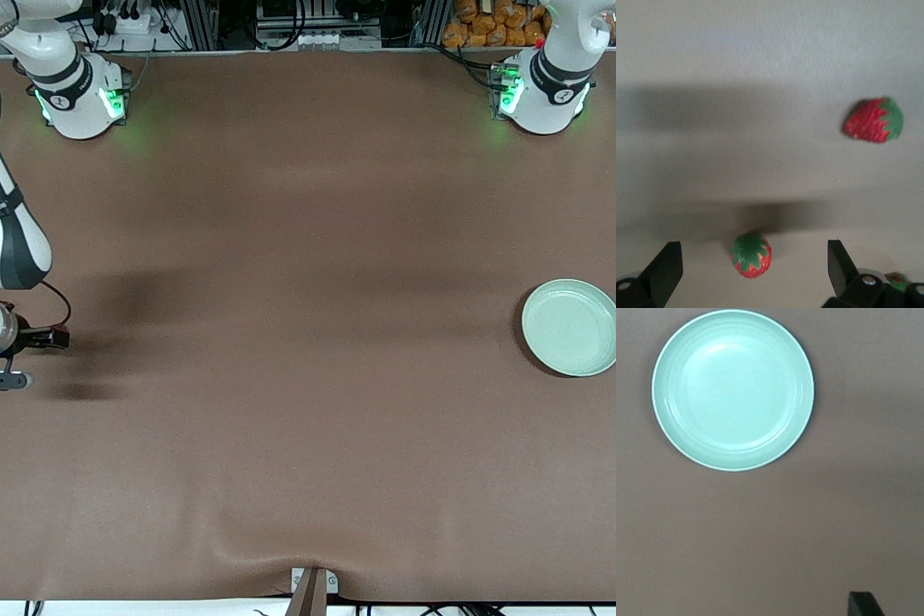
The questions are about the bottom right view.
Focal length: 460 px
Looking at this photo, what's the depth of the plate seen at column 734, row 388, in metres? The estimated depth of the plate seen at column 734, row 388 from the camera is 0.581 metres.
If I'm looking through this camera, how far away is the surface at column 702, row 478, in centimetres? In camera coordinates, the surface at column 702, row 478 has a depth of 61.8 centimetres.
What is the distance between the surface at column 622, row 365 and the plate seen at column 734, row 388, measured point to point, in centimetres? The surface at column 622, row 365 and the plate seen at column 734, row 388 sit about 14.6 centimetres from each other.
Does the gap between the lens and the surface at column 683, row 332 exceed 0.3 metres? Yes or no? Yes.
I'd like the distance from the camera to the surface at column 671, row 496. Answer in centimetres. The surface at column 671, row 496 is at a depth of 62.4 centimetres.
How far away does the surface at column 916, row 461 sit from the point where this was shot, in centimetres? The depth of the surface at column 916, row 461 is 62.1 centimetres.
